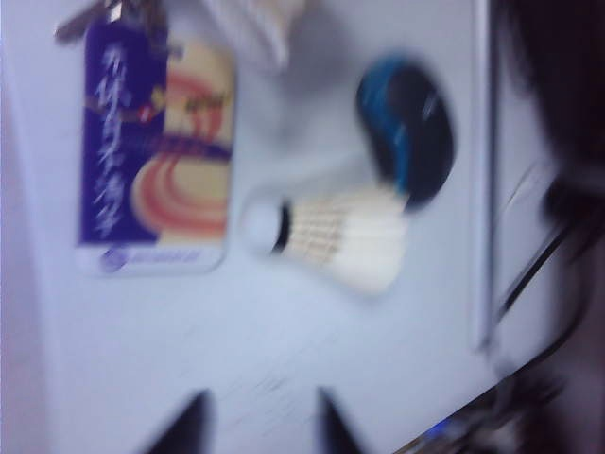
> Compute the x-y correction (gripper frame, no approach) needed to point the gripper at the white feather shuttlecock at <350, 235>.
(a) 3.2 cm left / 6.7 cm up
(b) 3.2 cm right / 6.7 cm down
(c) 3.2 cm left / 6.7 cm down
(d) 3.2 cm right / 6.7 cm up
(b) 3.2 cm right / 6.7 cm down
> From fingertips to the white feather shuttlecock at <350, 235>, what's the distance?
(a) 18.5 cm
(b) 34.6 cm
(a) 18.5 cm
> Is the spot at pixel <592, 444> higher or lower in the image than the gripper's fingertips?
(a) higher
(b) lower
(b) lower
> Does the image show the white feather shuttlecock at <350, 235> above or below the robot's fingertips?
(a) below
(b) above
(b) above
